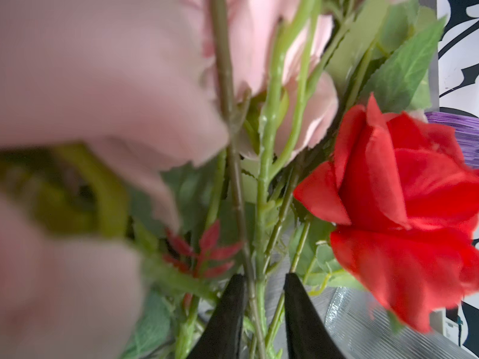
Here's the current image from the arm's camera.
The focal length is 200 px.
Could you tell me how far to the left or right the red rose is from the fingers?
Answer: right 5.0 centimetres
How far away does the red rose sit from the point where this was shot?
Answer: 7.4 centimetres
Would the jaws have to travel up or down in the wrist-cam image to be aimed directly at the red rose?
Answer: up
